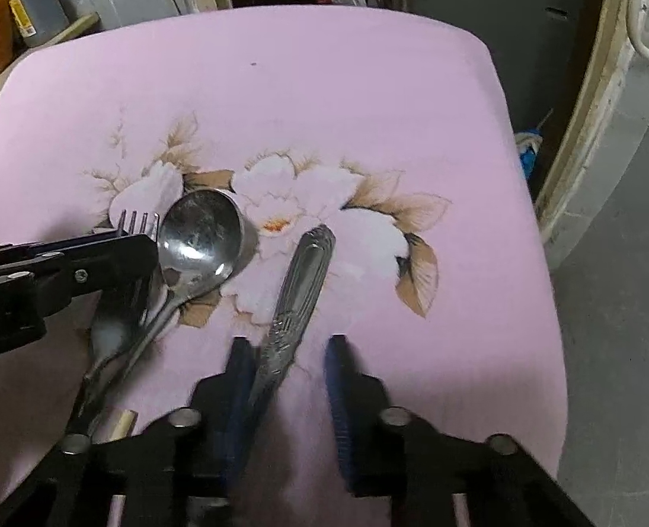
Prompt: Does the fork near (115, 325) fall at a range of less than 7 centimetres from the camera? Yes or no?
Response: no

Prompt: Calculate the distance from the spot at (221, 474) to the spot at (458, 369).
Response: 8.5 centimetres

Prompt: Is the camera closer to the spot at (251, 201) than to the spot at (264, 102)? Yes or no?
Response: yes

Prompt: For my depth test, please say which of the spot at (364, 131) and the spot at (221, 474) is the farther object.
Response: the spot at (364, 131)

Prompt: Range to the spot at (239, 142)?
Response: 19.1 centimetres

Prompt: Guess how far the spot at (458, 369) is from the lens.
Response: 11.6 centimetres

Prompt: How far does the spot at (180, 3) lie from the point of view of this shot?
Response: 47.7 centimetres

